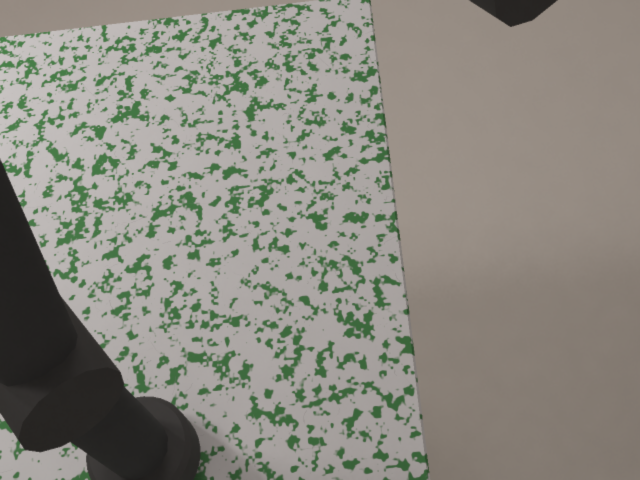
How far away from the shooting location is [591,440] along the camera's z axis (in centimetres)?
140.0

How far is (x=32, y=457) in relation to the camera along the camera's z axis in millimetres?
585

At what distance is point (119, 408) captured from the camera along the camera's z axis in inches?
17.79

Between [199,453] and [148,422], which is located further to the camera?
[199,453]

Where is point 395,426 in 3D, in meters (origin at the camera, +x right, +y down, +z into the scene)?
(0.057, 0.141, 0.568)

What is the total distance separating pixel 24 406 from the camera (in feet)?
1.201

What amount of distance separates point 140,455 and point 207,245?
214mm

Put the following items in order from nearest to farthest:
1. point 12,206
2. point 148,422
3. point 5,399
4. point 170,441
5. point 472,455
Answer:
point 12,206
point 5,399
point 148,422
point 170,441
point 472,455

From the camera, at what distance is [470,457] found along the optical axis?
1.406 m

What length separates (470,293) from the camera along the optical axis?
157.2 centimetres

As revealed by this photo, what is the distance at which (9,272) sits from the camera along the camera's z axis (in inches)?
12.11

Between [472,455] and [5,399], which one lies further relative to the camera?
[472,455]

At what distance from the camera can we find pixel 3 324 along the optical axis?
0.327 m

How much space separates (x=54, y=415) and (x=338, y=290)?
29.5cm

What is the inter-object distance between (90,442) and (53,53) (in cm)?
49.9

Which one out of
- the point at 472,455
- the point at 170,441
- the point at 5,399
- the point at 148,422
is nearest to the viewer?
the point at 5,399

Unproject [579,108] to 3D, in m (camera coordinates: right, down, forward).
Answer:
(0.613, -0.311, 1.781)

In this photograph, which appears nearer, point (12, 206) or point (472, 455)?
point (12, 206)

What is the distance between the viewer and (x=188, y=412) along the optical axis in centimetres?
59.0

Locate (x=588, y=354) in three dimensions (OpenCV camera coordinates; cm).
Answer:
(52.8, 22.5, 148.2)

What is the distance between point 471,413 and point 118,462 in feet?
3.475

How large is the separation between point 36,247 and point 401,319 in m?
0.347

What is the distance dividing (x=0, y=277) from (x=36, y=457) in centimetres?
33.1
